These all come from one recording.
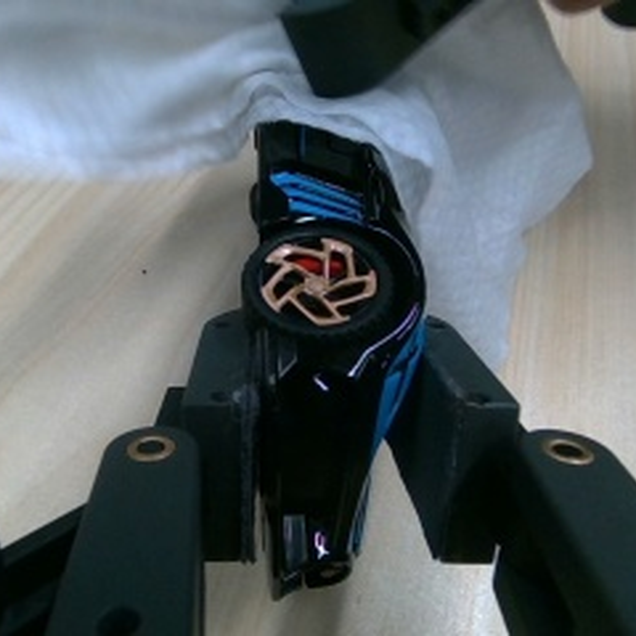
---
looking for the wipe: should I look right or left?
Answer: left
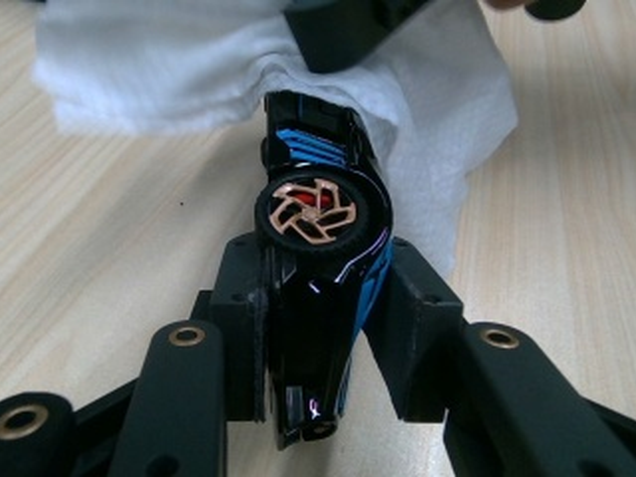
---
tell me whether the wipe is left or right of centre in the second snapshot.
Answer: left
